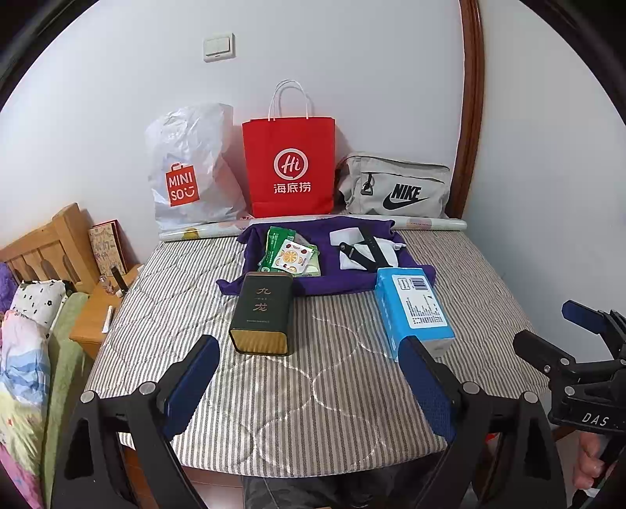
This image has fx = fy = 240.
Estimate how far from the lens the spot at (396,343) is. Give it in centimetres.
30.9 cm
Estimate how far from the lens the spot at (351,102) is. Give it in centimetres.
56.4 cm
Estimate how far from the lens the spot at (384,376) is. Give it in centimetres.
31.1 cm
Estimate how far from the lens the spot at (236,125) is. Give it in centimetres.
56.8 cm
